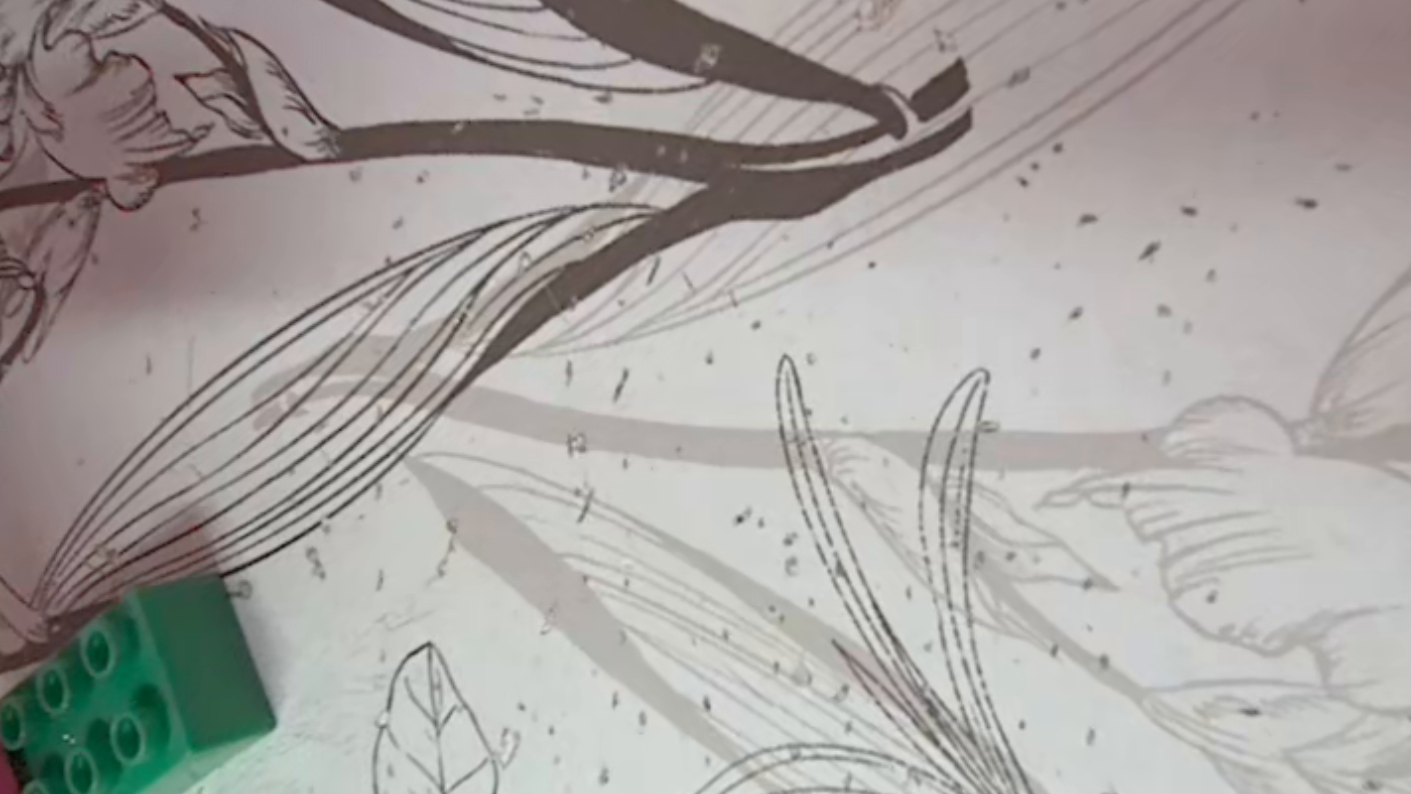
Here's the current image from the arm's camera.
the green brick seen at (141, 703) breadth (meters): 0.033
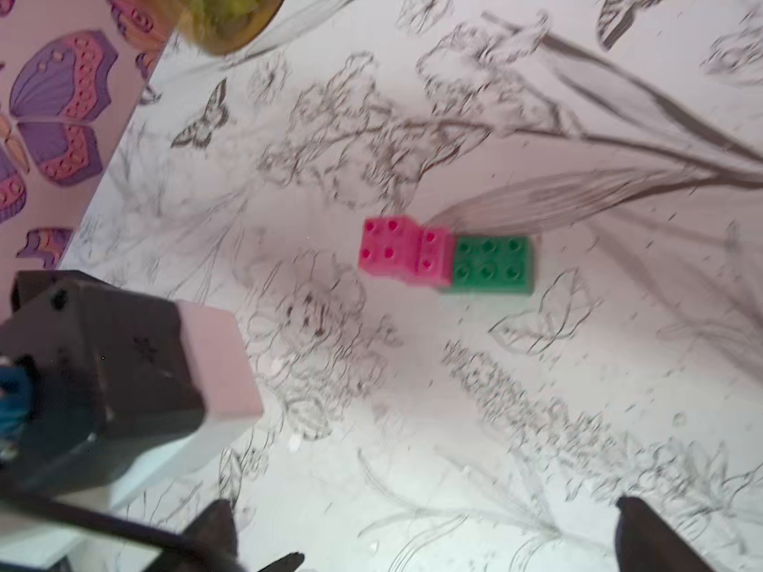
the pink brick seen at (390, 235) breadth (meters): 0.036
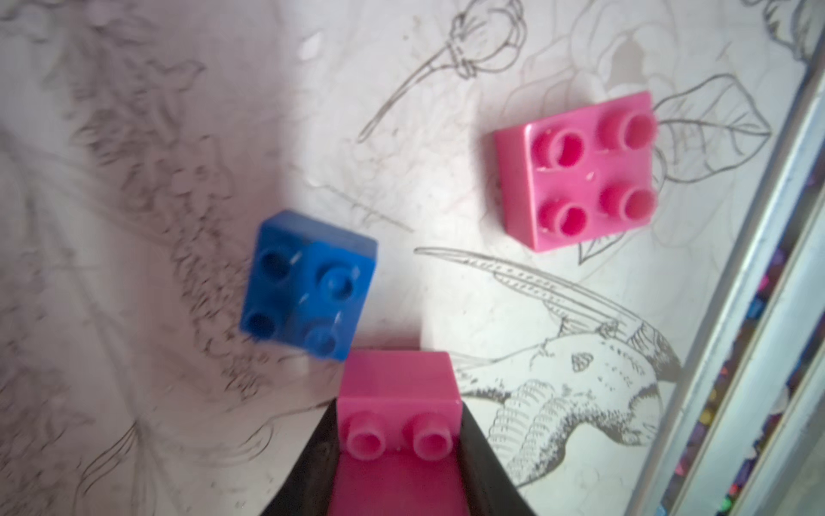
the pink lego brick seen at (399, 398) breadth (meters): 0.031
